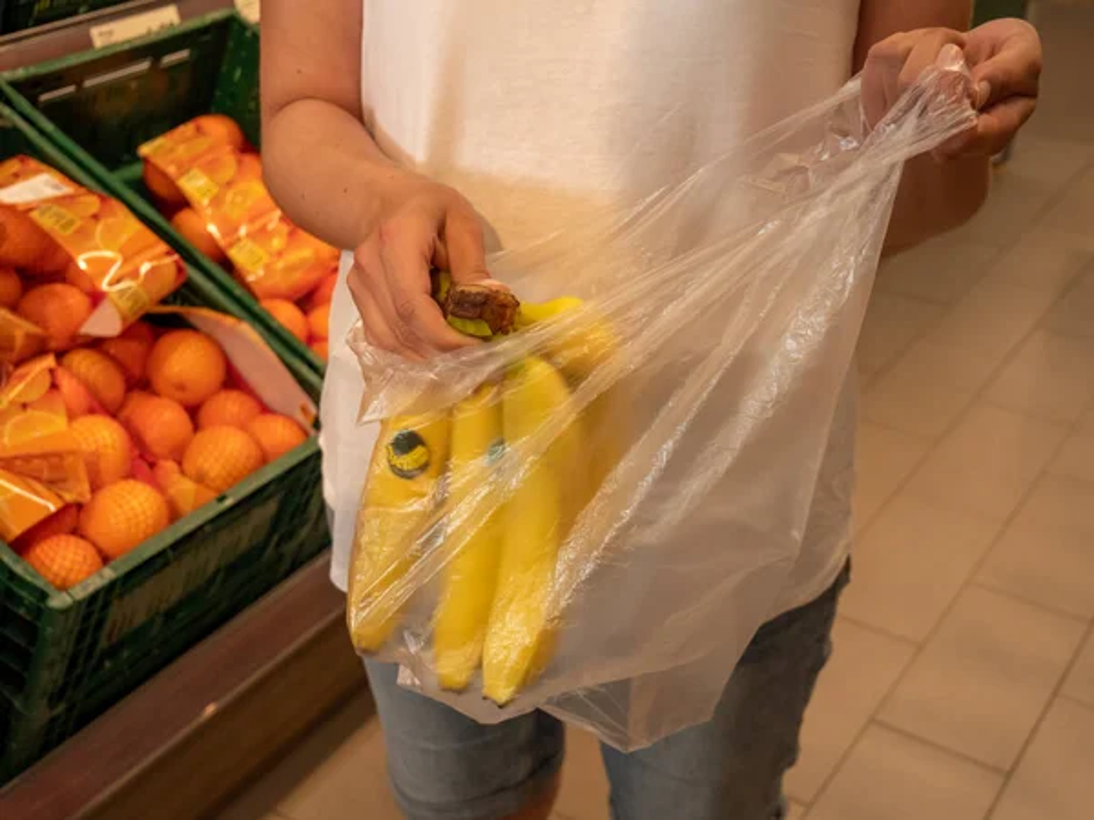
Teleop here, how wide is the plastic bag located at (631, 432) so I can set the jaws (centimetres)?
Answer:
26.3
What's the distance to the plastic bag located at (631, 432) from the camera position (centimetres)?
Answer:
100.0
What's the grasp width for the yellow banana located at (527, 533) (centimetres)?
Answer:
3.2
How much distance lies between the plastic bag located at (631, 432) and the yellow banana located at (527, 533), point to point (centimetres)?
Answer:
7.9
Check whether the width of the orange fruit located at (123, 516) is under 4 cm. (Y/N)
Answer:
N.
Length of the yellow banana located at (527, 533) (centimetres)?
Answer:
17.7
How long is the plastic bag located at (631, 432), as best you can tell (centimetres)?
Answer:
43.7
